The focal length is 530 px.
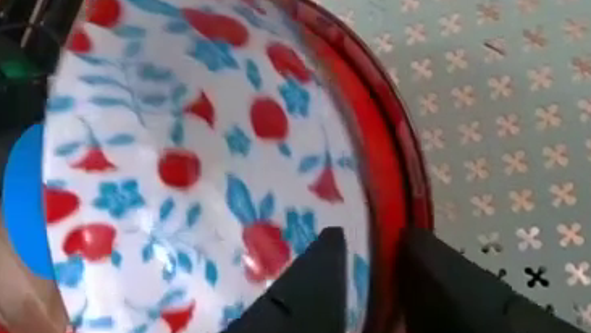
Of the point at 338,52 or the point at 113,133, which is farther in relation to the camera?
the point at 113,133

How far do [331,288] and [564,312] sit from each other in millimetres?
231

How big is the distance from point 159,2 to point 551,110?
206 mm

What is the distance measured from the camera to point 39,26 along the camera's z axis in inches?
17.97

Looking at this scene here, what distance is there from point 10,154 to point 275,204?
1.095 ft

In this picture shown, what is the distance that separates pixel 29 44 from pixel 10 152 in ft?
0.312

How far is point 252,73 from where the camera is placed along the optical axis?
0.517 feet

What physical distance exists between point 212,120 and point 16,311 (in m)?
0.437

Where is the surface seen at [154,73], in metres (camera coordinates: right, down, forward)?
(-0.042, -0.028, 0.161)

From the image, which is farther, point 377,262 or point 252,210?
point 252,210

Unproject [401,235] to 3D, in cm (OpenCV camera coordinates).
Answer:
(2.1, 1.3, 10.0)

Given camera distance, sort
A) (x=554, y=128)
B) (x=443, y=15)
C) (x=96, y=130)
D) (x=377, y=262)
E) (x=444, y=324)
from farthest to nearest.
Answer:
1. (x=443, y=15)
2. (x=554, y=128)
3. (x=96, y=130)
4. (x=377, y=262)
5. (x=444, y=324)

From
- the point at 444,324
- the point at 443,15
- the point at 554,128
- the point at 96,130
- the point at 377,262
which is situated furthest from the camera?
the point at 443,15

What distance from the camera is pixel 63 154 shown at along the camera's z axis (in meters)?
0.164

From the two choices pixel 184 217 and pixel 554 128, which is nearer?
pixel 184 217

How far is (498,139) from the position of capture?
272 millimetres

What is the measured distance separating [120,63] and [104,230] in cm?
5.2

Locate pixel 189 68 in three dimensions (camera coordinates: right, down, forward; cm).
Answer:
(-3.2, -3.0, 16.0)

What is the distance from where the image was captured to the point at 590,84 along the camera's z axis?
0.820 ft

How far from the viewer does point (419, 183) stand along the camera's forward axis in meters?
0.112

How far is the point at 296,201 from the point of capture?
0.166m

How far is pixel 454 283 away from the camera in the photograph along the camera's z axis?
0.076 metres

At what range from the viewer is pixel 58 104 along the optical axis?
0.524 feet
